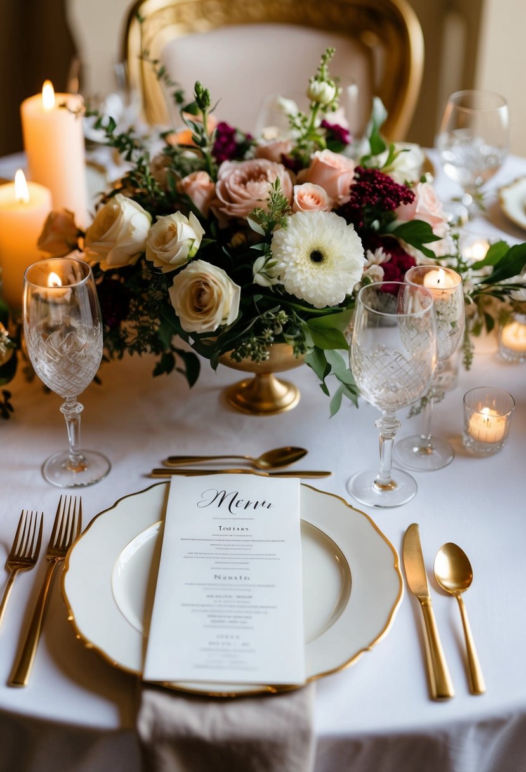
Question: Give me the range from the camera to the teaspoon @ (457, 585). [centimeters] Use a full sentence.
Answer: The estimated depth of the teaspoon @ (457, 585) from the camera is 100.5 centimeters.

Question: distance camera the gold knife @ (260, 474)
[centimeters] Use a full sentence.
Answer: Seen from the camera, the gold knife @ (260, 474) lies at a depth of 110.2 centimeters.

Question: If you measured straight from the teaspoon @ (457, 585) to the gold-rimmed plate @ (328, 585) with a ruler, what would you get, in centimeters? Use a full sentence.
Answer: Taking depth into account, the teaspoon @ (457, 585) and the gold-rimmed plate @ (328, 585) are 11.2 centimeters apart.

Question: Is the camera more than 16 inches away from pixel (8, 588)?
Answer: yes

